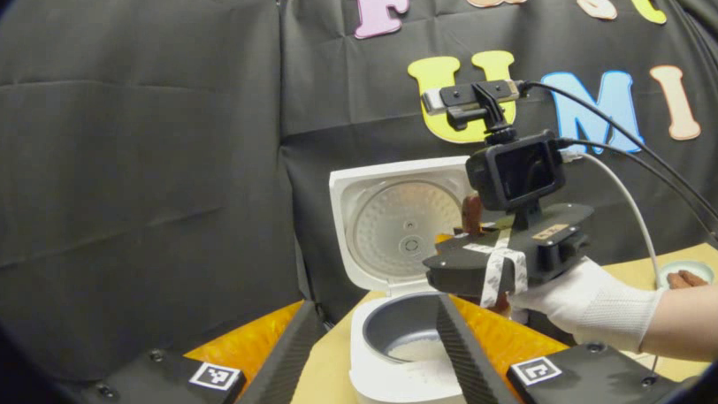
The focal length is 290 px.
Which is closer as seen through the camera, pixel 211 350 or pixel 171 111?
pixel 211 350

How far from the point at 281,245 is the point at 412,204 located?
2.196ft

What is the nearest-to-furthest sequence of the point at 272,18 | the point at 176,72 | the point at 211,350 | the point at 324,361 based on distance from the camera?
the point at 211,350 < the point at 324,361 < the point at 176,72 < the point at 272,18

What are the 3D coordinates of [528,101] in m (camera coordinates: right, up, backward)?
(0.536, 0.349, -0.721)

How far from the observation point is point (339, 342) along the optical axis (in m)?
0.54

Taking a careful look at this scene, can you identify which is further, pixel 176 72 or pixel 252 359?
pixel 176 72

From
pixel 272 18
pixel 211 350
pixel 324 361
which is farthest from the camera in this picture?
pixel 272 18

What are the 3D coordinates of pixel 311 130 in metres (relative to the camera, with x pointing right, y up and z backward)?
(-0.176, 0.295, -0.992)

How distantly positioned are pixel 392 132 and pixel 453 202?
1.653ft

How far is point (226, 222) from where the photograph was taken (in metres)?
0.82

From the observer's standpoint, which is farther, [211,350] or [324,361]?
[324,361]

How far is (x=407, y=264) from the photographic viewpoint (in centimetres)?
53.3

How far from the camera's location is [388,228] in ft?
1.62

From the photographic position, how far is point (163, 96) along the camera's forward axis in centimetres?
60.7

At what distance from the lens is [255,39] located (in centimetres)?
87.0

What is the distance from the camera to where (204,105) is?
735 mm

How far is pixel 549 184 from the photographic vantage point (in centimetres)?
20.5

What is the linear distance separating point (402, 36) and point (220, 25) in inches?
26.44

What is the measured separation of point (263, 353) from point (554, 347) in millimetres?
118

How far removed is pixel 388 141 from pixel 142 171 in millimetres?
763

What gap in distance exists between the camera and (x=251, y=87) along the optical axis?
2.898 ft

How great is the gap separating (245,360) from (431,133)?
2.874 feet

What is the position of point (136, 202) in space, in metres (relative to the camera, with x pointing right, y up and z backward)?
(-0.581, -0.019, -0.571)
